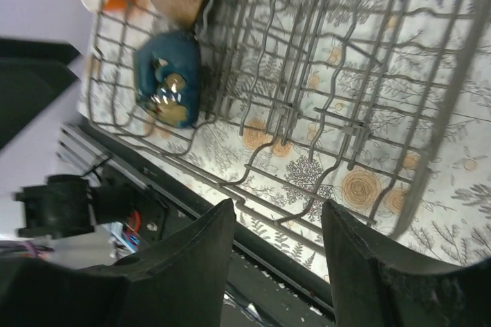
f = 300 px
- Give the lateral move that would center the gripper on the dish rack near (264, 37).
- Left by 1.7 centimeters.
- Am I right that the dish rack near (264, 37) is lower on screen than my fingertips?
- No.
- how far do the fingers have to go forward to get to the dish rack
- 27.5 centimeters.
